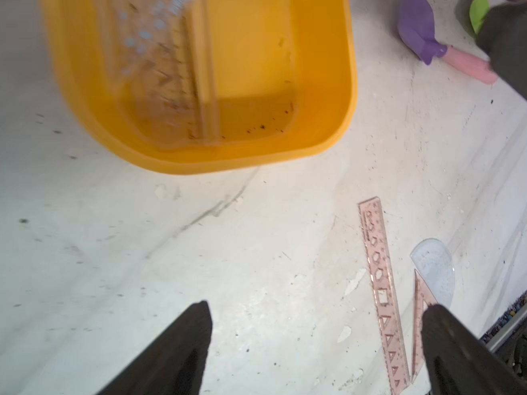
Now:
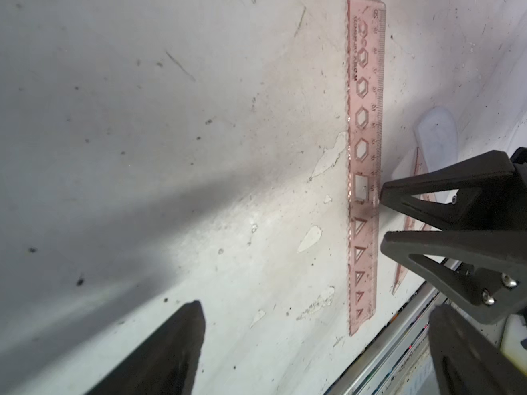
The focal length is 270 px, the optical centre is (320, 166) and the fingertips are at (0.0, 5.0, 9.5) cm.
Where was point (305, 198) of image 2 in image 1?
[340, 309]
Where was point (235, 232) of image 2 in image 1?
[305, 329]
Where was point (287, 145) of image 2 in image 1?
[329, 280]
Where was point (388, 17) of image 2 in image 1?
[382, 203]
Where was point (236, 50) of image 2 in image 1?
[307, 243]
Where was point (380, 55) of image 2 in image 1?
[381, 223]
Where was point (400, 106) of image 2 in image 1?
[396, 246]
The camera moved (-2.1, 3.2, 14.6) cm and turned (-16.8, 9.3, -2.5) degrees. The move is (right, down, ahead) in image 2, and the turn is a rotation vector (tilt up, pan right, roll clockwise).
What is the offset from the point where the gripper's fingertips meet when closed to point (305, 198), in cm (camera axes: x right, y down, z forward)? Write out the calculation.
In image 1: (340, 309)
Lens distortion: small, but non-square pixels can throw off triangulation
Estimated depth ≈ 14.5 cm
Right of the camera = (x - centre x) × depth / focal length = (305 - 320) × 14.5 / 270 = -0.8 cm
Down from the camera = (y - centre y) × depth / focal length = (198 - 166) × 14.5 / 270 = 1.7 cm
Offset = (right, down, depth) - fingertips = (-0.8, 1.7, 14.5) - (0.0, 5.0, 9.5) = (-0.8, -3.3, 5.0) cm
Would closing now pinch that exact spot? no
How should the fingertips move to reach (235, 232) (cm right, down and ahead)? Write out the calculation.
In image 1: (305, 329)
Lens distortion: small
Corrected for the turn = (305, 329) rotated by (16.8, -9.3, 2.5) degrees = (260, 236)
Shift in x = 260 - 235 = 25 px
Pixels from centre = 260 - 320 = -60 px
Depth = (focal length × move right - pixels from centre × move ahead) / shift = (270 × (-2.1) - (-60) × 14.6) / 25 = (-567 - (-876)) / 25 = 309 / 25 = 12.4 cm
Right of the camera ≈ -3.9 cm
Down from the camera ≈ 2.8 cm
Offset = (right, down, depth) - fingertips = (-3.9, 2.8, 12.4) - (0.0, 5.0, 9.5) = (-3.9, -2.2, 2.9) cm
Would closing now pinch that exact spot? no
